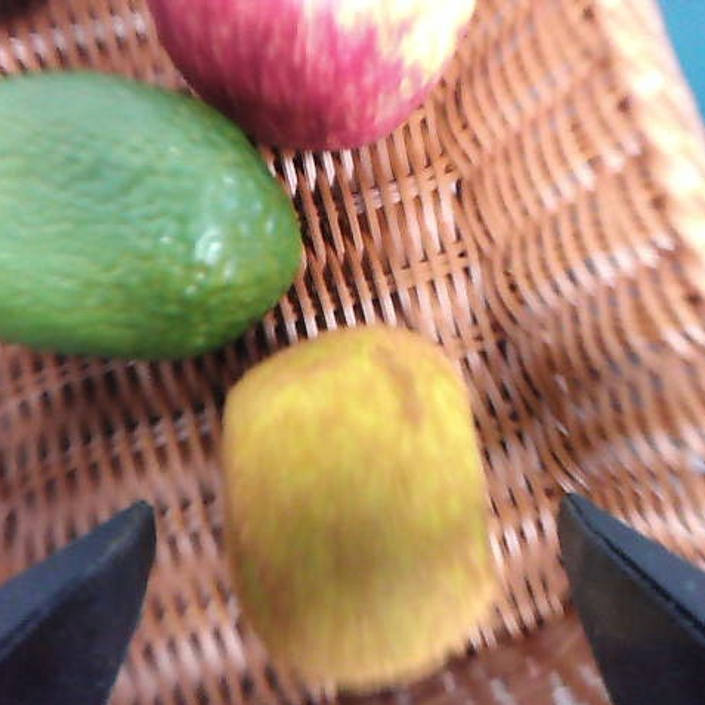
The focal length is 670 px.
I need the distance from the fingertips to the red-yellow apple. In centimetres, please.
8.6 centimetres away.

How would you describe where the yellow-brown fruit is, relative to the fingers, on all three gripper axes (centimetres)?
Head 0.2 centimetres left, 0.2 centimetres up and 0.1 centimetres back.

how about the green fruit, up or down from the gripper's centerline in the gripper cam?
Go up.

